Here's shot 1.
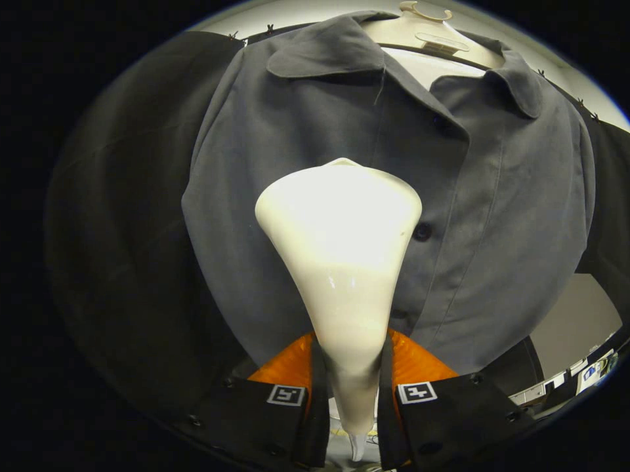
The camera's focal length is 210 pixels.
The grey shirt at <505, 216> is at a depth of 122 mm.
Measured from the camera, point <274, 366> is 91 mm away.
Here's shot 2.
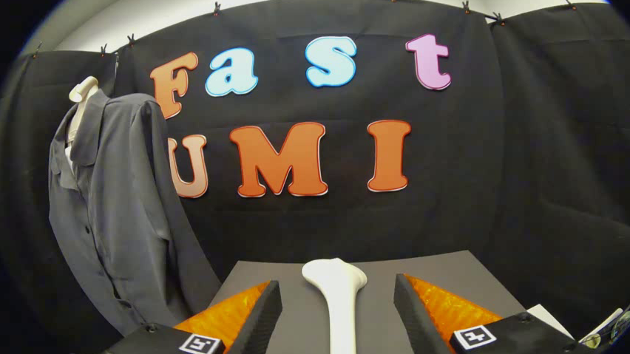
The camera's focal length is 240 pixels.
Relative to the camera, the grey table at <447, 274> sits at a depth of 382 mm.
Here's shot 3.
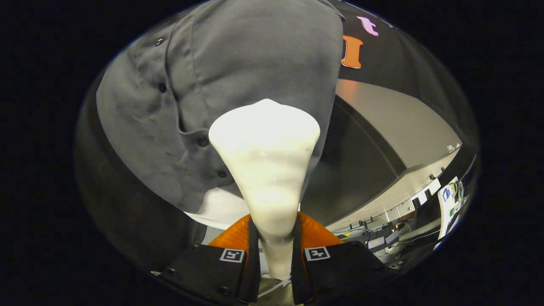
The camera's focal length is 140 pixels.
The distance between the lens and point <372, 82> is 681 mm.
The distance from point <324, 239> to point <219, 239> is 84 mm.
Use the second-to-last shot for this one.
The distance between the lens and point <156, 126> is 307 mm.
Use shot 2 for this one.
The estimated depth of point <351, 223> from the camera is 985 mm.
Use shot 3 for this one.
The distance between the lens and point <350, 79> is 697 mm.
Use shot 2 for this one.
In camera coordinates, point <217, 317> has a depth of 90 mm.
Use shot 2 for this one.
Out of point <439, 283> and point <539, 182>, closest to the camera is point <439, 283>.
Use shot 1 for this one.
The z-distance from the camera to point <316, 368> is 90 mm.
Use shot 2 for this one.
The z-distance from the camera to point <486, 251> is 950 mm.
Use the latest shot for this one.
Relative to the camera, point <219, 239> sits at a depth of 82 mm.
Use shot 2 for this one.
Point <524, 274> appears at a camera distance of 668 mm.
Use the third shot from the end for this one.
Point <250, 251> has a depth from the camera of 188 mm.
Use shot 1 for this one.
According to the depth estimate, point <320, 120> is 137 mm from the camera.
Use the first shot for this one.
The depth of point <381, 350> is 104 mm.
